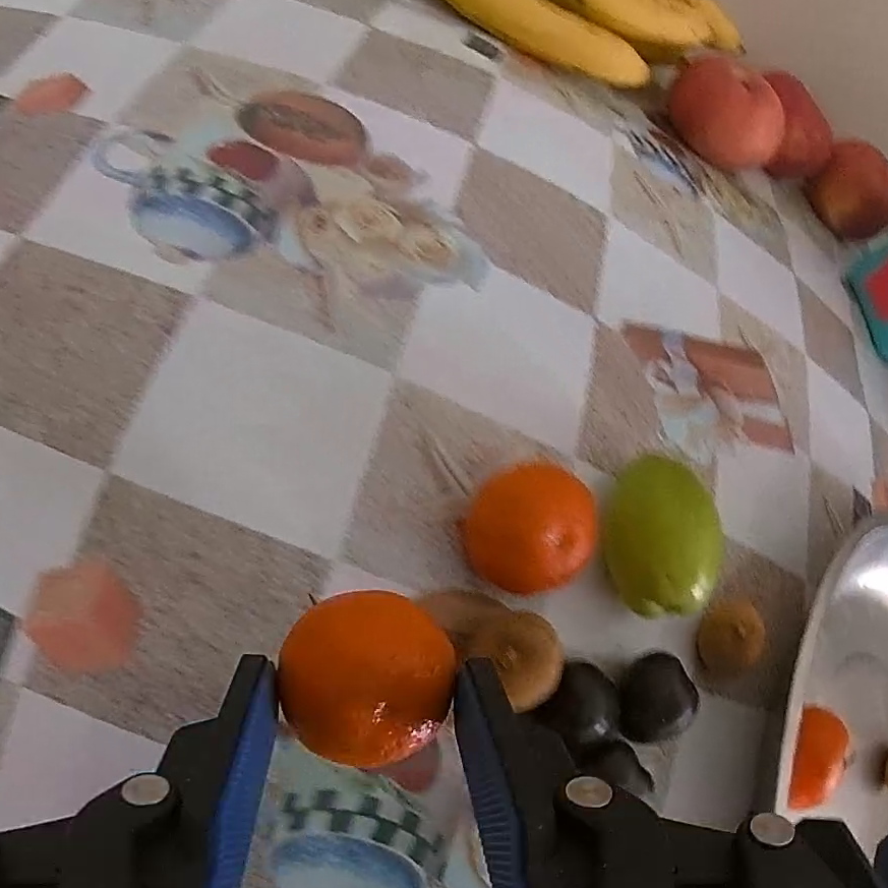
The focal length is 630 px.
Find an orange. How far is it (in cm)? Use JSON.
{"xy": [531, 519], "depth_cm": 15.8}
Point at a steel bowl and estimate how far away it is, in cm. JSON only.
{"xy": [887, 652], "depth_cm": 23.1}
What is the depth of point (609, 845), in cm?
6.2
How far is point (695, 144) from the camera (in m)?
0.280
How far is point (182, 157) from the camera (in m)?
0.193
